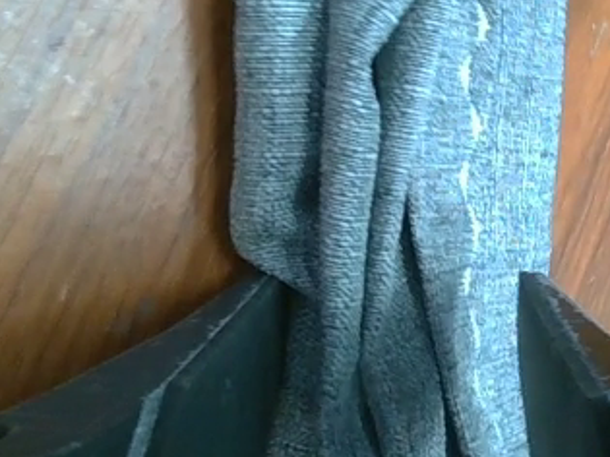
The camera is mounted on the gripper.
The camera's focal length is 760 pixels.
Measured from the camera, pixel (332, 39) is 0.130 meters away.
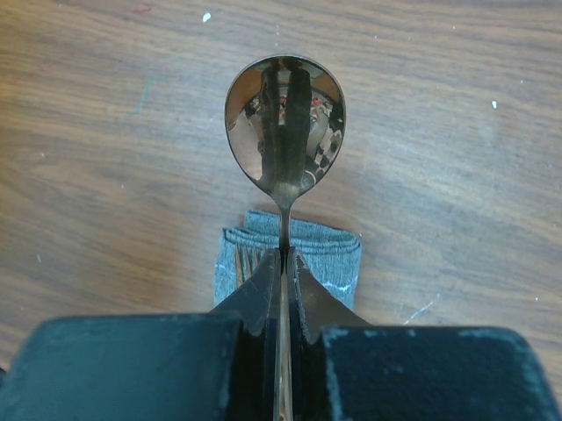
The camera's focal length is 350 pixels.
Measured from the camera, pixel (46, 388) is 0.030 meters away.
